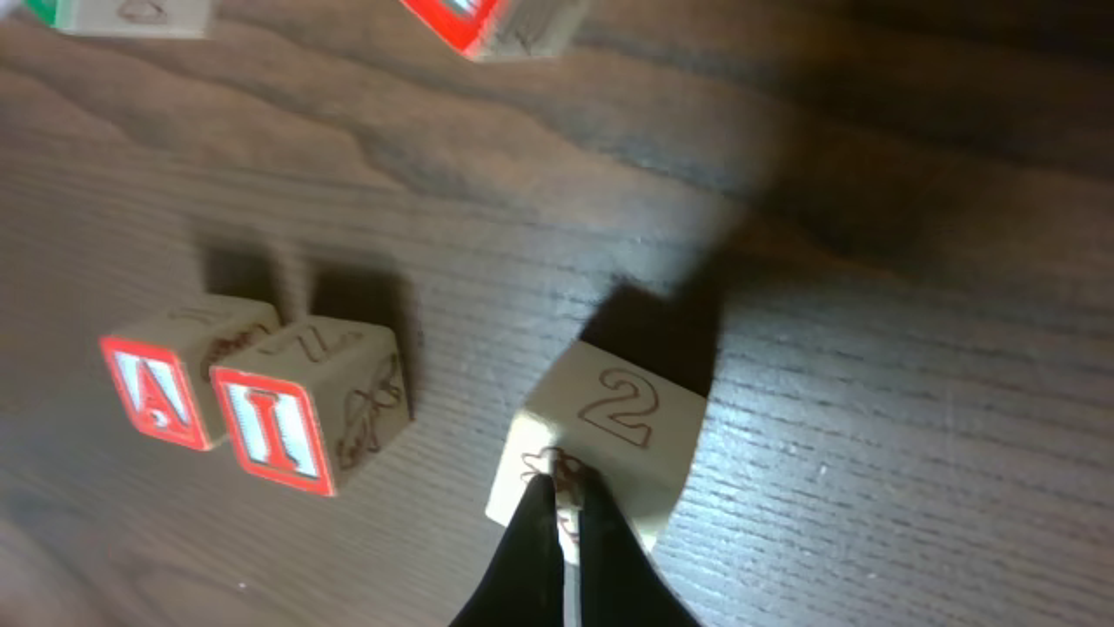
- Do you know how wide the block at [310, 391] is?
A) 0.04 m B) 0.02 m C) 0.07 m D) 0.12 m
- A
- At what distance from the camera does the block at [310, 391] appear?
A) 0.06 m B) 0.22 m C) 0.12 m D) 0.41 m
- C
